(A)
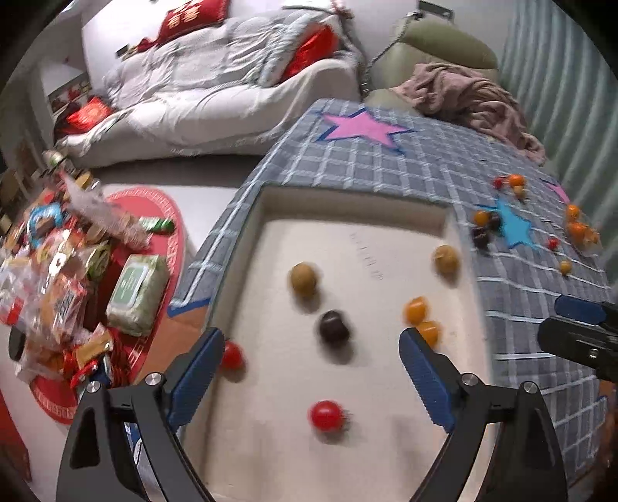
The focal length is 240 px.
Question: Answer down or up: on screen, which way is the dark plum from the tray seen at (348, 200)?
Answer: down

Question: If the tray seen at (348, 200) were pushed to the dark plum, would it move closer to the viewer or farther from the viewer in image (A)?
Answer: closer

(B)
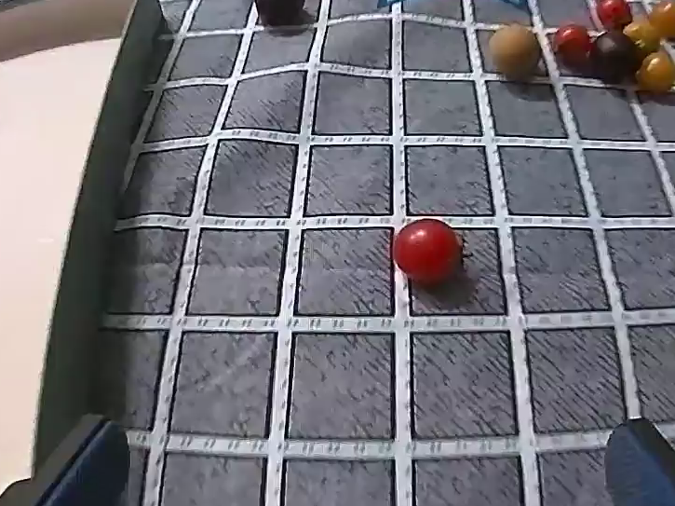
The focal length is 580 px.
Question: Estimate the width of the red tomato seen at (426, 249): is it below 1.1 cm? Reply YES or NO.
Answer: NO

